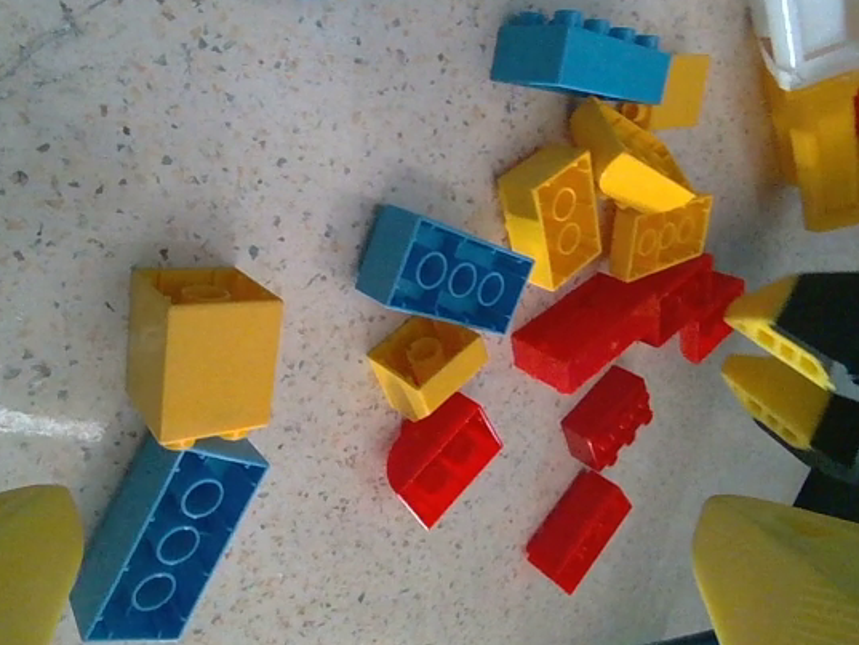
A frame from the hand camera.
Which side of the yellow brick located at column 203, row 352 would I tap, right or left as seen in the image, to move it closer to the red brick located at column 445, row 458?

left

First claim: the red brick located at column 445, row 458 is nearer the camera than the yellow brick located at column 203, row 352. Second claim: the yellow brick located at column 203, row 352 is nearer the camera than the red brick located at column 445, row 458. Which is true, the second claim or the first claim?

the second claim

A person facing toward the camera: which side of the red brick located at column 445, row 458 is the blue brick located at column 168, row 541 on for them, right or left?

right

